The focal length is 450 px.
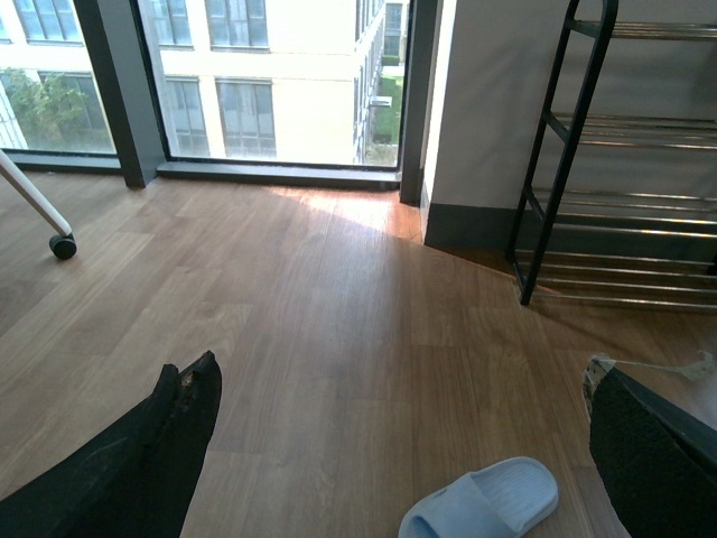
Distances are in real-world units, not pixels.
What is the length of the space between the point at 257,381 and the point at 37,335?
1.484 feet

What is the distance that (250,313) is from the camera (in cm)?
90.6

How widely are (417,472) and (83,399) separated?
1.799ft

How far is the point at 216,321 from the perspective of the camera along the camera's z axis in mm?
884

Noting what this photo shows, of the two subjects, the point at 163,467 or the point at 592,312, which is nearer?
the point at 163,467

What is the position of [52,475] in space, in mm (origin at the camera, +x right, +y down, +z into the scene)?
(-45, 29, 65)

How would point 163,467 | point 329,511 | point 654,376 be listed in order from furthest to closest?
point 654,376, point 329,511, point 163,467

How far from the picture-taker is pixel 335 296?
3.139 ft

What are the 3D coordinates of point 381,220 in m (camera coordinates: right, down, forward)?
(0.067, -0.156, 1.273)

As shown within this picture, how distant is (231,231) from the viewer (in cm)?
119.8

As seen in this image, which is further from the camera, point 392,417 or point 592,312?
point 592,312

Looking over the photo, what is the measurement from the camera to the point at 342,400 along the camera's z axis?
72.6 cm

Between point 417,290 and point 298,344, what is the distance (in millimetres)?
296

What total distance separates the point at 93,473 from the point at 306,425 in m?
0.659

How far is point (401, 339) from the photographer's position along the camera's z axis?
2.780 ft

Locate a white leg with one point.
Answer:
(33, 200)

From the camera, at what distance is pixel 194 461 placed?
86 millimetres

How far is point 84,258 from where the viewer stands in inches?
42.19
